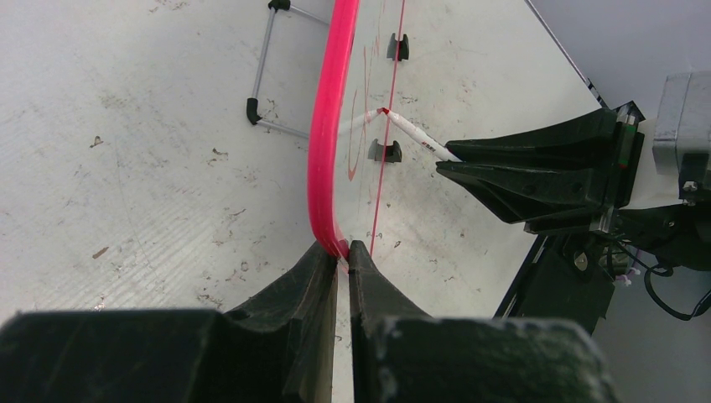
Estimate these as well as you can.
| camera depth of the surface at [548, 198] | 240 mm. |
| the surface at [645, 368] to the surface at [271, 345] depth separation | 496 mm. |
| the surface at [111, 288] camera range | 279 mm. |
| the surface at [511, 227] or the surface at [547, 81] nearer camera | The surface at [511, 227]. |
